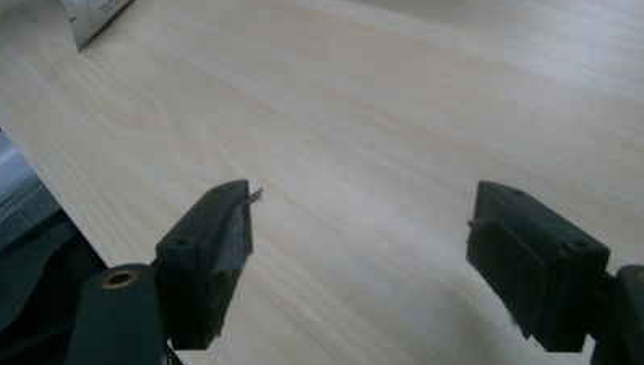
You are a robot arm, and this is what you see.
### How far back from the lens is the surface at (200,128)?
Somewhere near 7.6 inches.

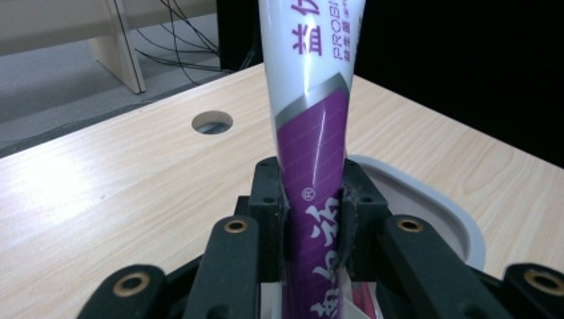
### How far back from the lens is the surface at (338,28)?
Somewhere near 3.3 inches.

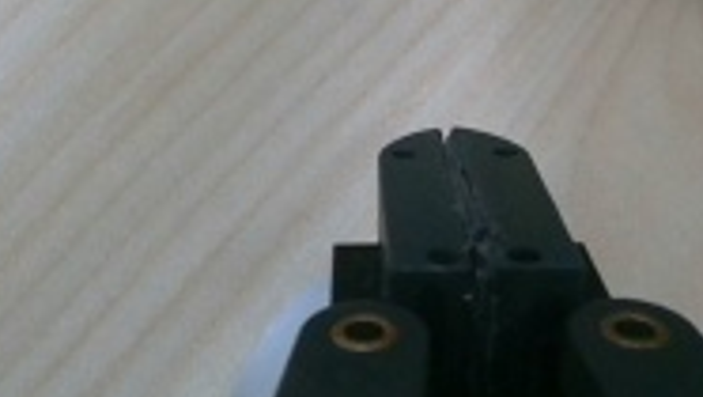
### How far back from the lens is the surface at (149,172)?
Somewhere near 5.8 inches.

